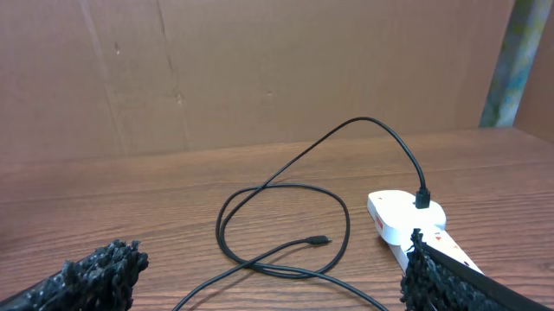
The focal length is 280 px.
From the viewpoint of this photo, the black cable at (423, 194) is 300 mm away.
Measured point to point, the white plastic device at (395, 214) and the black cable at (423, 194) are 37 mm apart.
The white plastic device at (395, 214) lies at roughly 308 mm from the camera.
